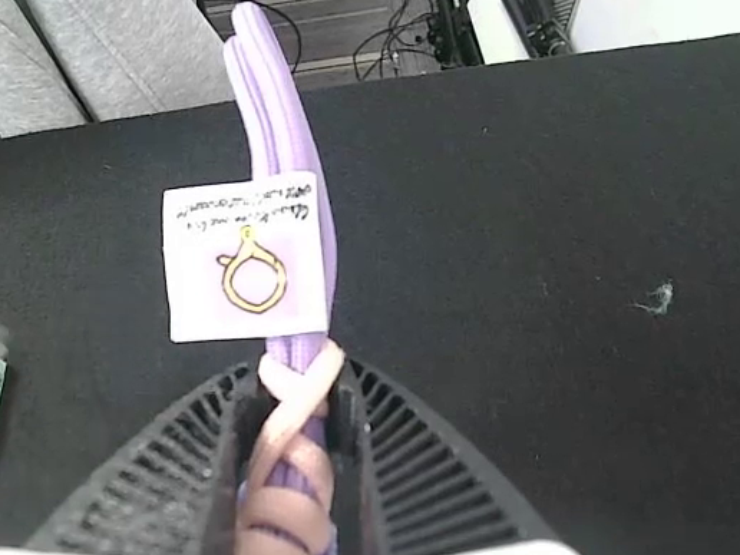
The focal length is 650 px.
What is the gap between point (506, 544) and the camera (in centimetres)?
8.8

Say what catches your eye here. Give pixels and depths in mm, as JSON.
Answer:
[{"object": "pouch", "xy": [273, 98], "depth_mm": 136}]

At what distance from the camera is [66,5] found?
0.434m

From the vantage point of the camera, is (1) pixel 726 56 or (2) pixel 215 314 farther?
(1) pixel 726 56

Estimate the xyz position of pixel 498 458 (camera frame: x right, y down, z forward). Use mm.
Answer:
(60, 85, 315)

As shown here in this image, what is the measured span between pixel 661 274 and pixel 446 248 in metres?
0.110

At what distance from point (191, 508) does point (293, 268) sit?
0.049 metres

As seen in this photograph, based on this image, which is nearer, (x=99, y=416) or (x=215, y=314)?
(x=215, y=314)

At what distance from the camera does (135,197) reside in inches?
15.42

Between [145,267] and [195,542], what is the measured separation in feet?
1.008

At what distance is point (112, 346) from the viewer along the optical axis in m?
0.353

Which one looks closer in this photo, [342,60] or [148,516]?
[148,516]

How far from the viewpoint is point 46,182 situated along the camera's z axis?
40.1 centimetres

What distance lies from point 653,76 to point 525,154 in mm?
94

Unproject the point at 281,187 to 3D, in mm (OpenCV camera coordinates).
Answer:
(-17, -18, 127)

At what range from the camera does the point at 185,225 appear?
0.430ft

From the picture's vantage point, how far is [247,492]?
117 millimetres

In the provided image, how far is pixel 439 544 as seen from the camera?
8.9 centimetres
